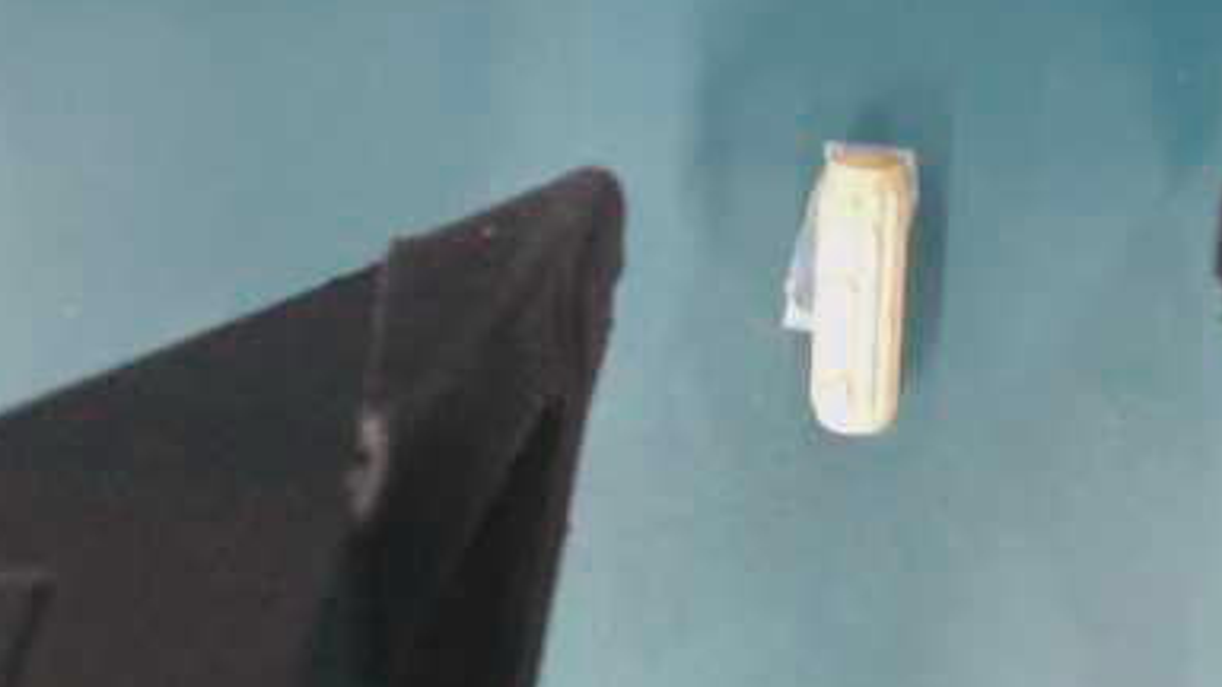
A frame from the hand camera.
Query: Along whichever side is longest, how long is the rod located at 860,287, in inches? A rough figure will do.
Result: 1in
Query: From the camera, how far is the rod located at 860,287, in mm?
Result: 153mm
